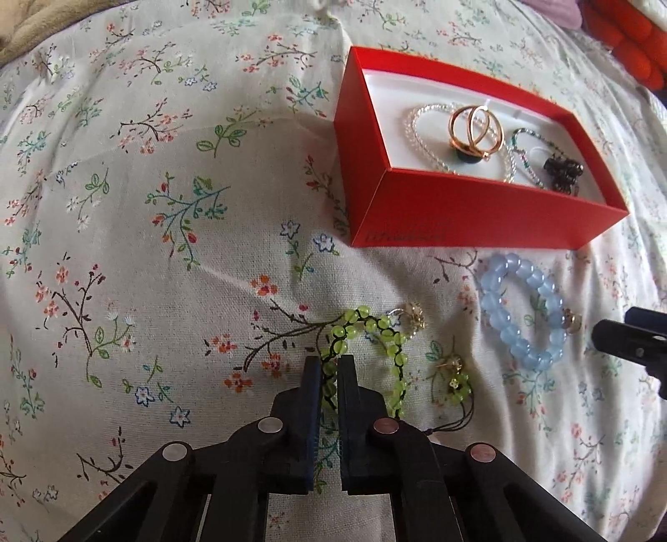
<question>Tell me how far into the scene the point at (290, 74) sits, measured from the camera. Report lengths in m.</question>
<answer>It's 0.177 m away.</answer>
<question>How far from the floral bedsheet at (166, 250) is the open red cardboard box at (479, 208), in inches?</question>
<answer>Looks like 5.8 in.</answer>
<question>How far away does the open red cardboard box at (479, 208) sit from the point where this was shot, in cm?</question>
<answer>Approximately 12.1 cm.</answer>
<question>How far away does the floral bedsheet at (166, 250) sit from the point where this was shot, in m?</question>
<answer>Estimated at 0.131 m.</answer>
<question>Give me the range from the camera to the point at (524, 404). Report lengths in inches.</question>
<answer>5.3 in.</answer>
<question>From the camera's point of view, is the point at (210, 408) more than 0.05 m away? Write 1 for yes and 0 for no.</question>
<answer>1</answer>
